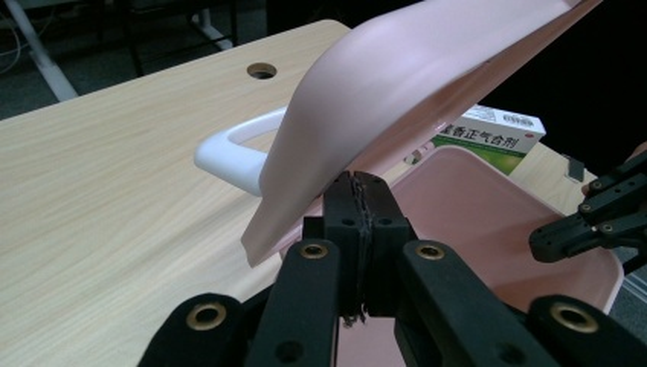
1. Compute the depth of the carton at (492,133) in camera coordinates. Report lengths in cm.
39.4 centimetres from the camera.
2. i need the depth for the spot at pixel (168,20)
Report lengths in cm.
About 180.6 centimetres from the camera.
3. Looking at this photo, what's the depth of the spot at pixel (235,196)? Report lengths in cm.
About 38.4 centimetres.
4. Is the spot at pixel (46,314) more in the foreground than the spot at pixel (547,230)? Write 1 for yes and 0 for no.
0
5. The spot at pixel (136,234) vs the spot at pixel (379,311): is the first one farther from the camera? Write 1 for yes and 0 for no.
1
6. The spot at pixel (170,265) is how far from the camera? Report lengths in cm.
Maybe 32.1 centimetres.
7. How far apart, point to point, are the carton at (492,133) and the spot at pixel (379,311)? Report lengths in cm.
They're about 37.5 centimetres apart.
